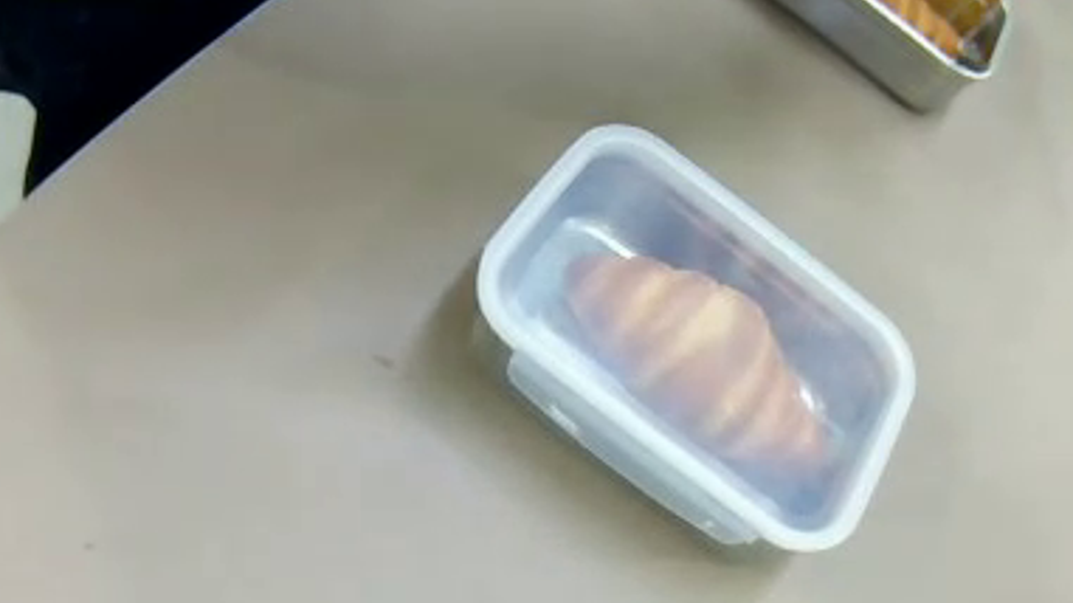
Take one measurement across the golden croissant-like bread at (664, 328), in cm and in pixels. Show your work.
Physical span ≈ 13.9 cm
Opposite edges: (573, 265), (824, 438)
Span in the image = sqrt((824 - 573)^2 + (438 - 265)^2) = 305 px
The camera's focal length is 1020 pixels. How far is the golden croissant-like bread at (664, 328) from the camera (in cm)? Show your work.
Depth = focal length * physical span / span in the image = 1020 * 13.9 / 305 = 46.5 cm
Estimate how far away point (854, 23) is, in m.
0.573
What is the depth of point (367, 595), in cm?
39.9
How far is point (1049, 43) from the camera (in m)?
0.707
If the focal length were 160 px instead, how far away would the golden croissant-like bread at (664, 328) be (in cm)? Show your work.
Depth = focal length * physical span / span in the image = 160 * 13.9 / 305 = 7.3 cm
